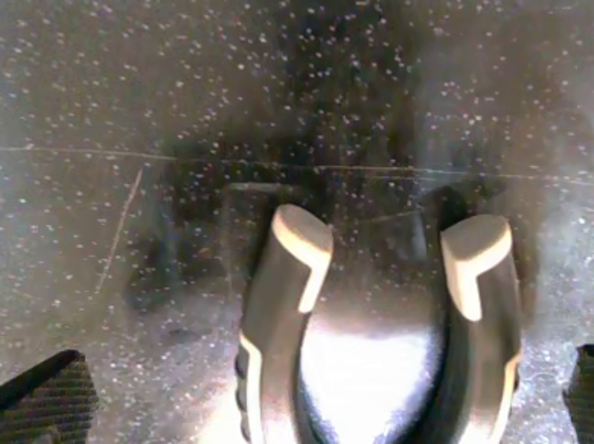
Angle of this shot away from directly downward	22 deg
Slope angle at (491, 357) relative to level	6 deg
